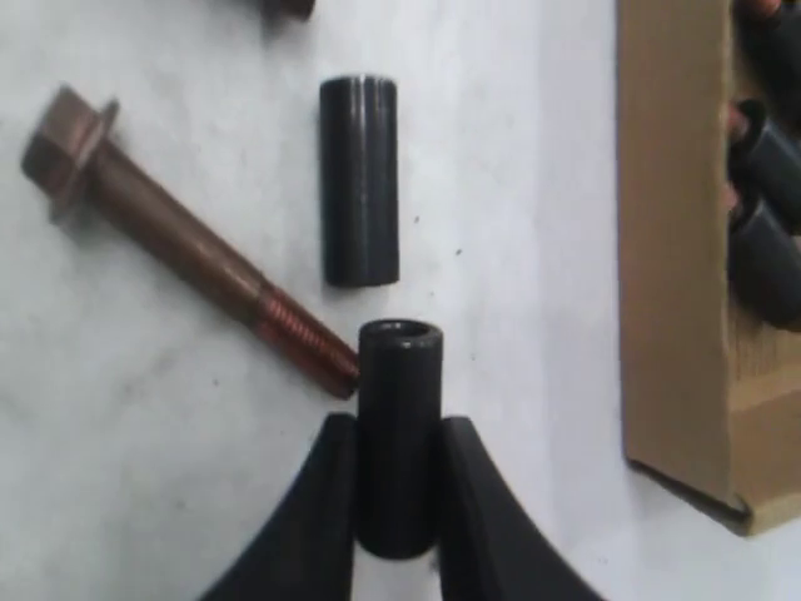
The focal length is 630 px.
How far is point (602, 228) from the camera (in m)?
0.198
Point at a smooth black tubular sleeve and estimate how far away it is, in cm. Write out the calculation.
Location: (397, 364)
Opposite edges: (396, 559), (401, 320)
Size in the image = sqrt((401 - 396)^2 + (559 - 320)^2) = 239 px
Physical size ≈ 4.2 cm
Depth = focal length * physical size / size in the image = 630 * 4.2 / 239 = 11.1 cm
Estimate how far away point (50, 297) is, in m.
0.137
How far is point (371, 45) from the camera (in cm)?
16.0
